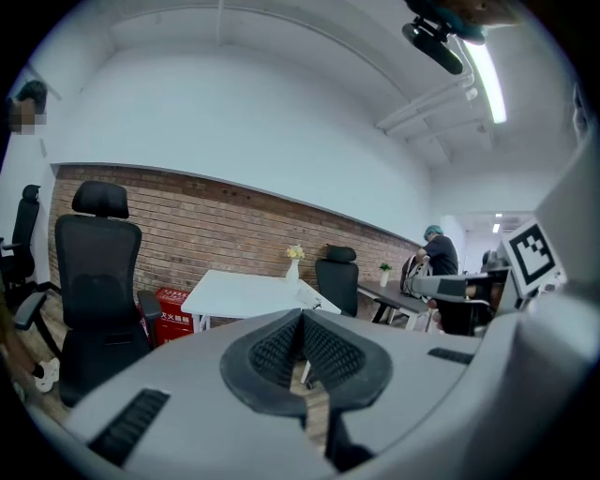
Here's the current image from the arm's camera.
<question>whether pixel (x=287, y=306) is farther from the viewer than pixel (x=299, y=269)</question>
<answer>No.</answer>
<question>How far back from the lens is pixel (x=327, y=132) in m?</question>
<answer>Around 1.18 meters.</answer>
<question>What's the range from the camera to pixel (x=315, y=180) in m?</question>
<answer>Around 1.16 meters.</answer>
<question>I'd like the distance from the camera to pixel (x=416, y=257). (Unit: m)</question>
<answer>Around 1.32 meters.</answer>
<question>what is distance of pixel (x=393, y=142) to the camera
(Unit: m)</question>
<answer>Around 1.62 meters.</answer>
